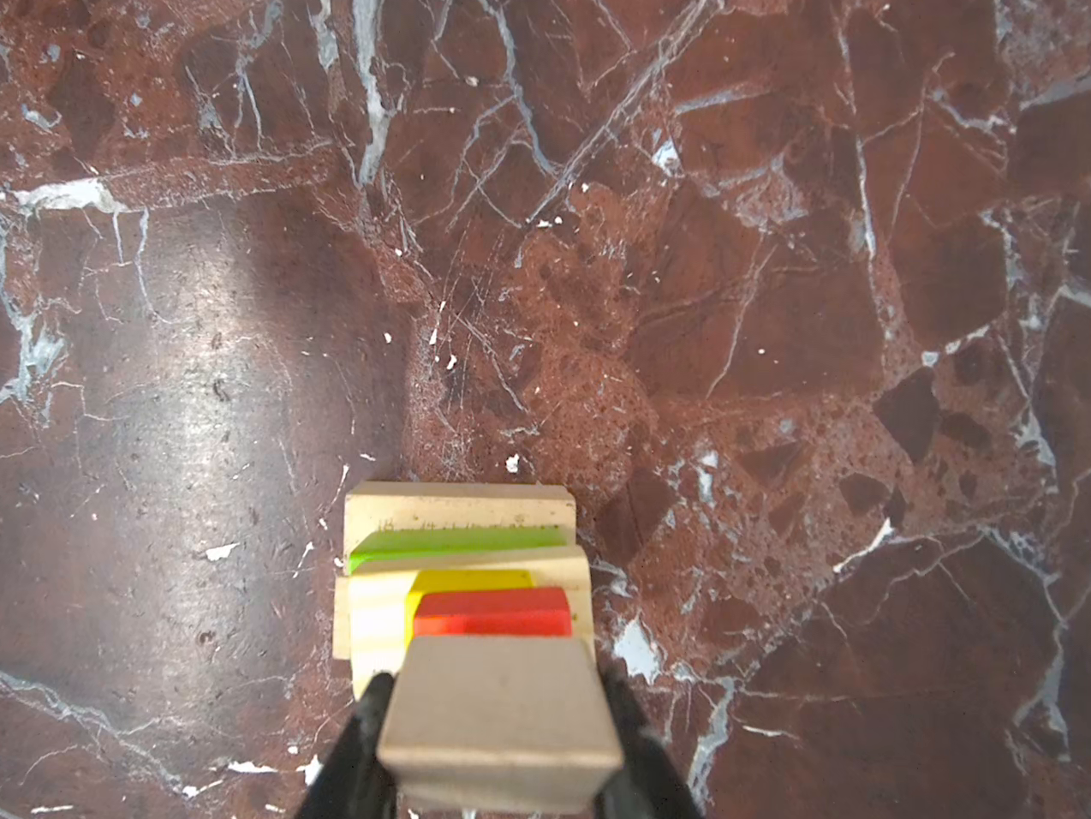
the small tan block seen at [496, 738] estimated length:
30 mm
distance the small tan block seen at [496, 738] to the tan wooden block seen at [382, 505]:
121 mm
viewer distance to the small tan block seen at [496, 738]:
74 mm
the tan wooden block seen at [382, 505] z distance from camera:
189 mm
